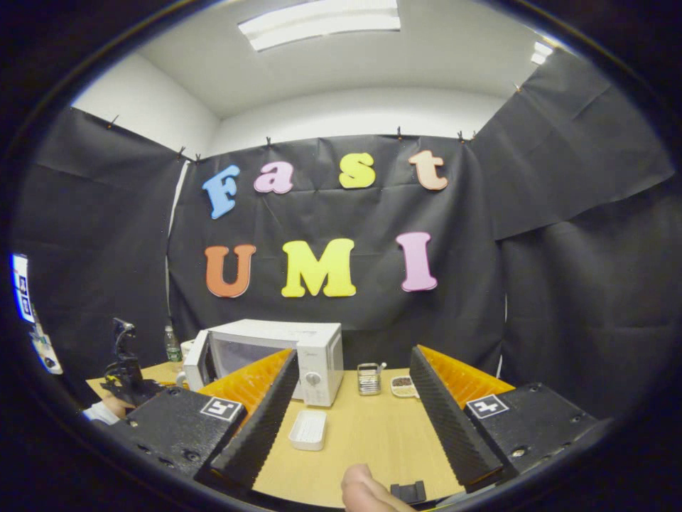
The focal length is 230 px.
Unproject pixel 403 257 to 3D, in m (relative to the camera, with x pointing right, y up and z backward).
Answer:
(0.282, -0.009, -1.010)

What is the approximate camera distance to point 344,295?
1026 millimetres

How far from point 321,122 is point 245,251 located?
1391 mm

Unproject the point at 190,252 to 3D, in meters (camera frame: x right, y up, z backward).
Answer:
(-0.878, 0.031, -1.129)

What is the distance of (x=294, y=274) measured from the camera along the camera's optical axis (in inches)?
42.44

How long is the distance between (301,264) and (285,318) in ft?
1.00

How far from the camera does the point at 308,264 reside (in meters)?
1.08

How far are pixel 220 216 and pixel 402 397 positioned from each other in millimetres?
1321

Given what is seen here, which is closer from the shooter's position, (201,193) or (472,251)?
(472,251)

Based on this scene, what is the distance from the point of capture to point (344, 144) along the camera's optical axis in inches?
47.25

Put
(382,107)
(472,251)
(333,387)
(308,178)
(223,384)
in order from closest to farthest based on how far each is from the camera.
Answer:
(223,384) < (333,387) < (472,251) < (308,178) < (382,107)

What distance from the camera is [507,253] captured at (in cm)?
83.2

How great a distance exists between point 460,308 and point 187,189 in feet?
5.88

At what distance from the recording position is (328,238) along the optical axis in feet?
3.60

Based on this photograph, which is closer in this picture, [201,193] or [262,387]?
[262,387]

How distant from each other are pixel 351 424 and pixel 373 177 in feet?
3.90

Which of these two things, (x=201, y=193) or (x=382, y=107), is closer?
(x=201, y=193)

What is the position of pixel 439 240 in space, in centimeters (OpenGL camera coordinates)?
(45.3, 8.5, -98.4)

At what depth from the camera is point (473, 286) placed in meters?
0.92

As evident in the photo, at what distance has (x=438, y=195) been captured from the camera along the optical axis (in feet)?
3.40

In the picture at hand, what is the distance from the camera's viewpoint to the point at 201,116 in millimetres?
1657

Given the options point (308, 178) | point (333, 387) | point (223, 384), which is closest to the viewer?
point (223, 384)

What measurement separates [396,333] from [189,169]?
69.22 inches
